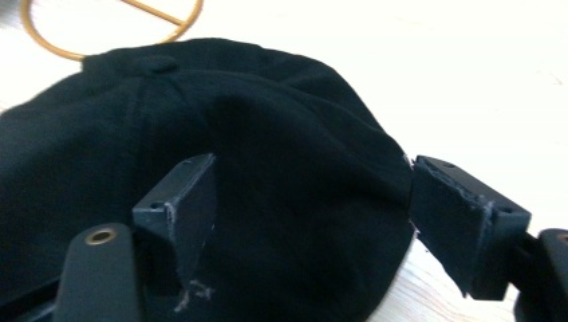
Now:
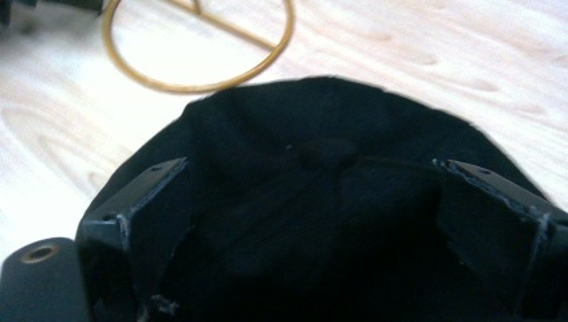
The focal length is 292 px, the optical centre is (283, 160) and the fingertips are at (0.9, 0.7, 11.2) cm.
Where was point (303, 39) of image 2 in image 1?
[210, 15]
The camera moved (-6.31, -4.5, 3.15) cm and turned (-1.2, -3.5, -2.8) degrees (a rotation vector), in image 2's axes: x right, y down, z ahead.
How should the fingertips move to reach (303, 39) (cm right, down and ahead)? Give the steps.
In image 1: (210, 15)
Lens distortion: small
Without the rotation = (210, 15) rotated by (1.2, 3.5, 2.8) degrees = (235, 6)
Shift in x = 235 - 303 = -68 px
Pixels from centre = 235 - 283 = -48 px
Depth = (focal length * move right - pixels from centre * move ahead) / shift = (292 * (-6.31) - (-48) * 3.15) / (-68) = (-1842.52 - (-151.2)) / (-68) = -1691.32 / (-68) = 24.9 cm
Right of the camera = (x - centre x) * depth / focal length = (303 - 283) * 24.9 / 292 = 1.7 cm
Down from the camera = (y - centre y) * depth / focal length = (39 - 160) * 24.9 / 292 = -10.3 cm
Offset = (right, down, depth) - fingertips = (1.7, -10.3, 24.9) - (0.9, 0.7, 11.2) = (0.8, -11.0, 13.7) cm
Is that point where the fingertips would close? no
